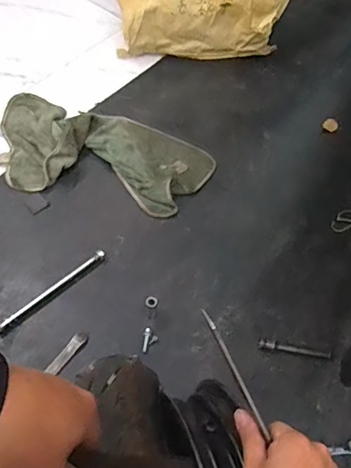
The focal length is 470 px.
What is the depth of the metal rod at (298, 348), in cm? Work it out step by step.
Opposite edges: (258, 343), (331, 354)
True size ~ 13.3 cm
Apparent size = sqrt((331 - 258)**2 + (354 - 343)**2) = 74 px
Distance from the camera = focal length * true size / apparent size = 470 * 13.3 / 74 = 84.5 cm
